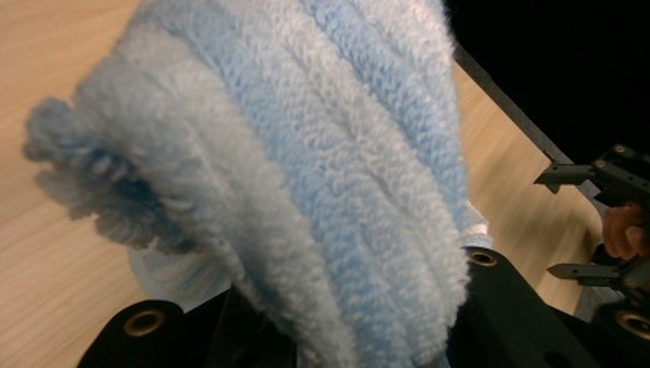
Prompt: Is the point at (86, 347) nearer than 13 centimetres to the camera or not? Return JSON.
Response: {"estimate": false}

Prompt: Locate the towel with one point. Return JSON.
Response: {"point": [307, 175]}

